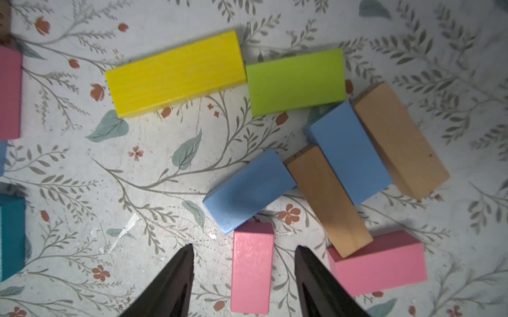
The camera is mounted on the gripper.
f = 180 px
With the photo rotated by two full turns, is the light blue block @ column 263, row 180 to the left or right of the pink block @ column 387, row 264? Answer in JSON. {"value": "left"}
Which side of the light blue block @ column 263, row 180 needs a block so the pink block @ column 387, row 264 can't slide sideways into it, right or left, from the camera's view? Answer in JSON. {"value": "right"}
